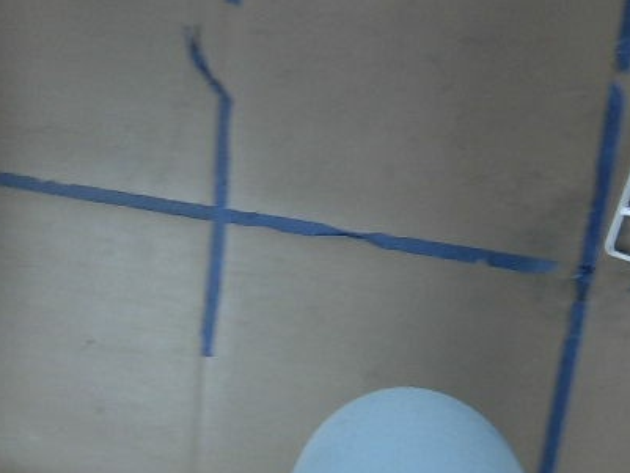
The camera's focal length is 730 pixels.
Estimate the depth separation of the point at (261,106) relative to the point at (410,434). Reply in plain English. Compared with the point at (410,434), the point at (261,106) is farther from the lens by 0.316 meters.
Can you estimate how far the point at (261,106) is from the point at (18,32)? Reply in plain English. The straight-line distance between the point at (18,32) and the point at (261,106) is 0.184 meters.
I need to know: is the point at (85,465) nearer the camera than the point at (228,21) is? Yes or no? no
